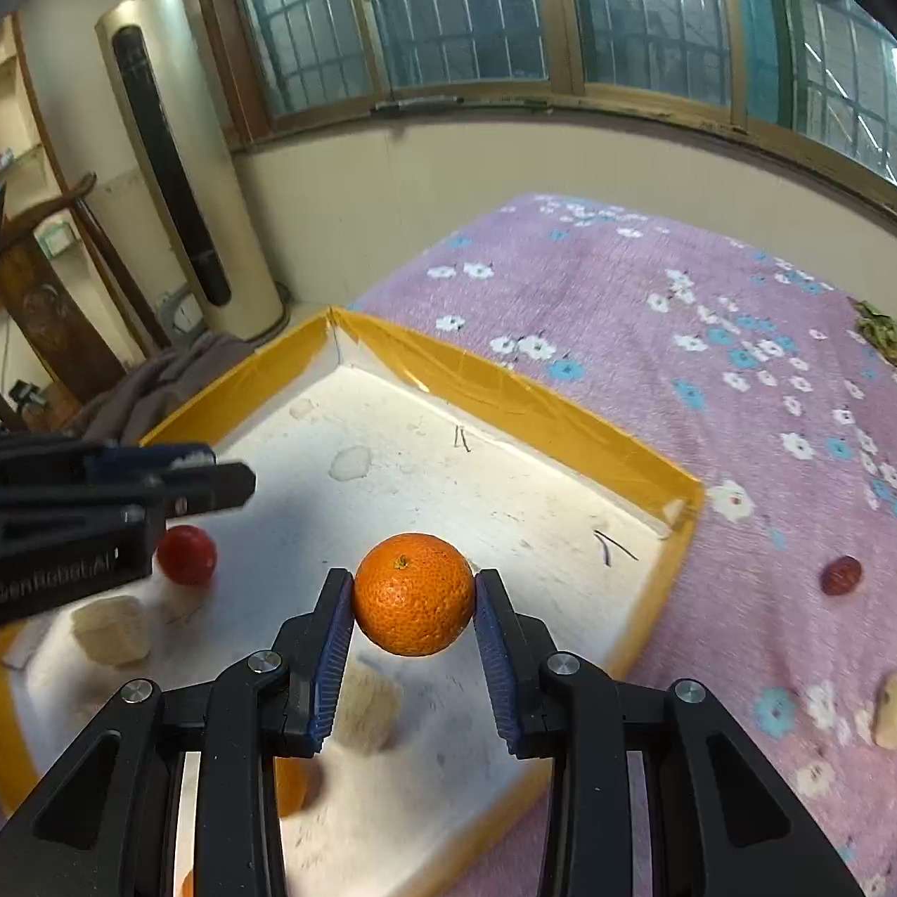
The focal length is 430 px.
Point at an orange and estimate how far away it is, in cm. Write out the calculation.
Position in the image: (413, 588)
Endpoints: (353, 594), (474, 594)
Size in the image = 474 - 353 = 121 px
True size: about 3.2 cm
Distance from the camera = focal length * true size / size in the image = 430 * 3.2 / 121 = 11.4 cm
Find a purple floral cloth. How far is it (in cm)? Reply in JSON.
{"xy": [711, 347], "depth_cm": 25.2}
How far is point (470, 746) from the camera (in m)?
0.134
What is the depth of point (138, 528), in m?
0.090
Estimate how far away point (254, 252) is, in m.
1.593
